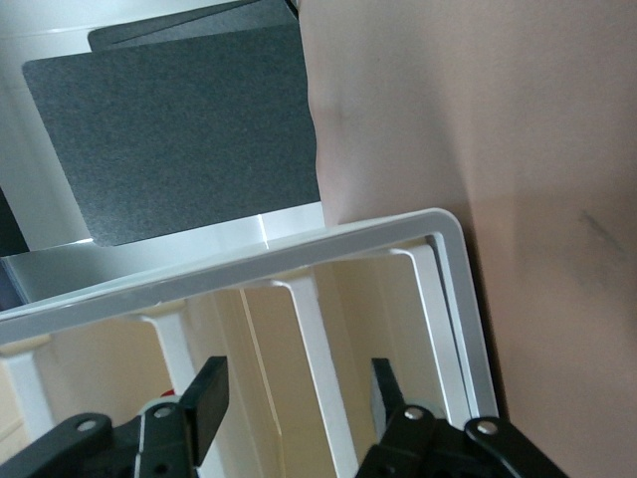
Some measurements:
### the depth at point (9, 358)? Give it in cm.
17.4 centimeters

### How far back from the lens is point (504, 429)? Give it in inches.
4.1 inches

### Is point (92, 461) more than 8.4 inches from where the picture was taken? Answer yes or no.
no

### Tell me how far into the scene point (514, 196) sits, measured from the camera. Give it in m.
0.161 meters

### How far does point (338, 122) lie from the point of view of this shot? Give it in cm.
41.6 centimeters

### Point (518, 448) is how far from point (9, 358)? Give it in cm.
20.7 centimeters

